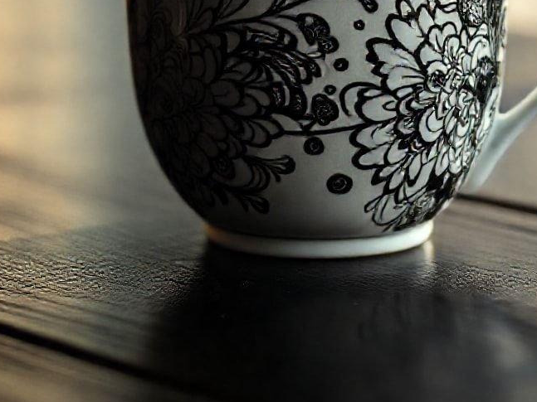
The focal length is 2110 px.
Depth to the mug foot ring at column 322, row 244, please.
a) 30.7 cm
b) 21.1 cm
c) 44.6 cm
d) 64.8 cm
c)
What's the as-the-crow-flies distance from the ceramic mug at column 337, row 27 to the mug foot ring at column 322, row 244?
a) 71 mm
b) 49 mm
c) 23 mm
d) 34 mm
b)
